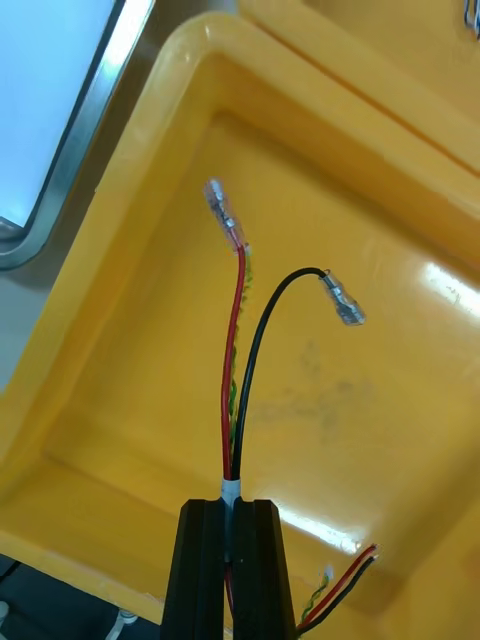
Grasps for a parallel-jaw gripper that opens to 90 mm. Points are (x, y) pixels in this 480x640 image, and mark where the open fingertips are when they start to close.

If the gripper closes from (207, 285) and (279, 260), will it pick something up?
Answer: Yes

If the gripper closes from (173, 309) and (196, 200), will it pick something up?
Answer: No

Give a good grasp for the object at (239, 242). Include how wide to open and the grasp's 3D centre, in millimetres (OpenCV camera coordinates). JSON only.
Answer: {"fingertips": [[217, 269], [269, 263]], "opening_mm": 32, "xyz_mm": [7, -33, 246]}

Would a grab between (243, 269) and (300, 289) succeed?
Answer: No

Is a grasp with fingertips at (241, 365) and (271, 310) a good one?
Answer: Yes

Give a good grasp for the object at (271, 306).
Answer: [[227, 330], [285, 345]]

